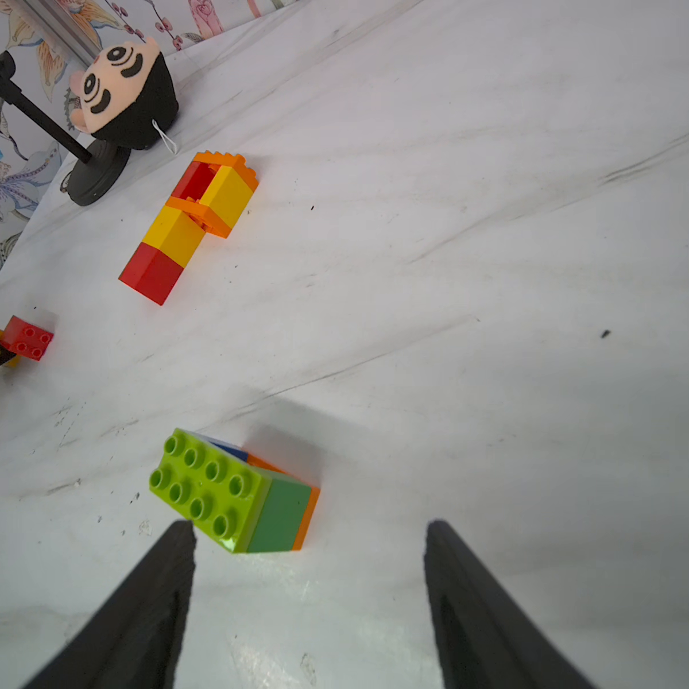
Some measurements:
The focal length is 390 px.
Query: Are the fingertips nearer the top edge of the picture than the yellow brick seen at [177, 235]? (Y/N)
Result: N
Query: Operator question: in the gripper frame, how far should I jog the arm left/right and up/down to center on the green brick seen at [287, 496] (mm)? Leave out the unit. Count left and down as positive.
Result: 11, 65
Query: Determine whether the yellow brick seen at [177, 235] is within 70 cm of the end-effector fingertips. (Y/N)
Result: Y
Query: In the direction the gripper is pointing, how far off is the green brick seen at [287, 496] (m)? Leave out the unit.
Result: 0.073
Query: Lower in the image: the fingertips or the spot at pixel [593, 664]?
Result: the spot at pixel [593, 664]
